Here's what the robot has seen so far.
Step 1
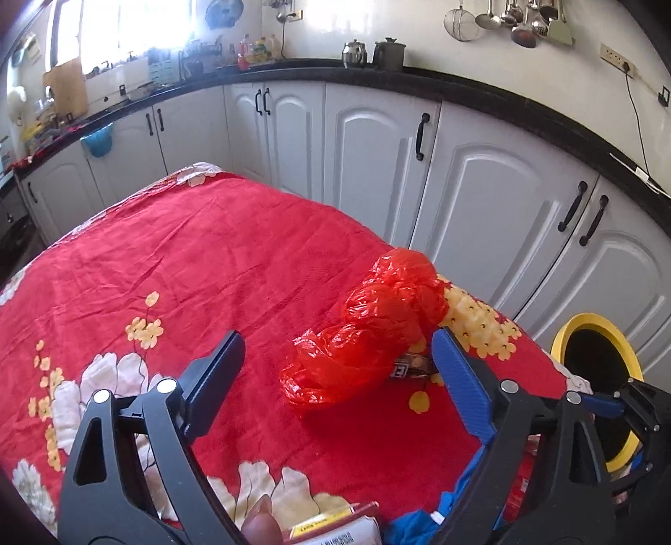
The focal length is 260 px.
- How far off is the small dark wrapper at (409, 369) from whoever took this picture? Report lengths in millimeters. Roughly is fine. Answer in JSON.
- {"result_mm": 159}
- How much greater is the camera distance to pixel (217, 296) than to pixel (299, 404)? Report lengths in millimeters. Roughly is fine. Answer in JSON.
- {"result_mm": 74}
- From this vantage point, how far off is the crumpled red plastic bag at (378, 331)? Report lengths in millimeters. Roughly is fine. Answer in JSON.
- {"result_mm": 136}
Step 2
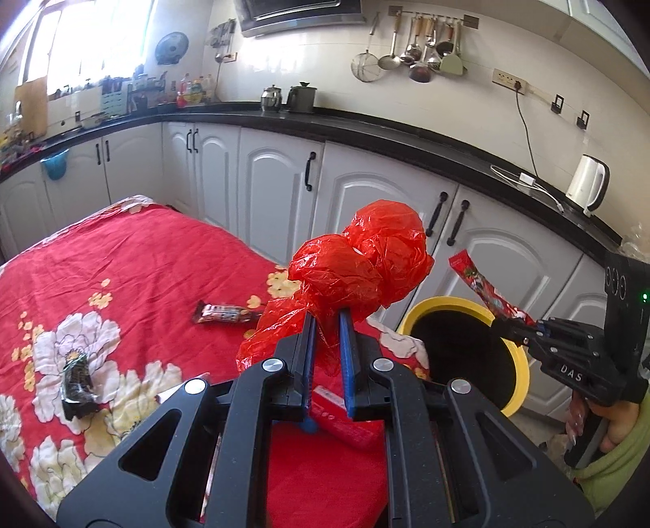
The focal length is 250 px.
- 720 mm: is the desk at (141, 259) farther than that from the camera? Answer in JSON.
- {"result": false}
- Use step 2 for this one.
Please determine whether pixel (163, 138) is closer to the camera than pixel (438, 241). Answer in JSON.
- {"result": false}
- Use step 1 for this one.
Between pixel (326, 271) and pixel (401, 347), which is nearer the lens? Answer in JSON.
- {"result": "pixel (401, 347)"}
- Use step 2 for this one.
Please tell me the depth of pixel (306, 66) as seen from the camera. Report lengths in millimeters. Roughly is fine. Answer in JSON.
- {"result_mm": 1097}
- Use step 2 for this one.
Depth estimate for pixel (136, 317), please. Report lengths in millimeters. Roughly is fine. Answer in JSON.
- {"result_mm": 232}
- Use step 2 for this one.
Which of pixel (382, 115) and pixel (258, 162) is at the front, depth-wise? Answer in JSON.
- {"result": "pixel (258, 162)"}
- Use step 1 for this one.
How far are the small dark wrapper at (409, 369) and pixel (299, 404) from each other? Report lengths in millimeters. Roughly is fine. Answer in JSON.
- {"result_mm": 76}
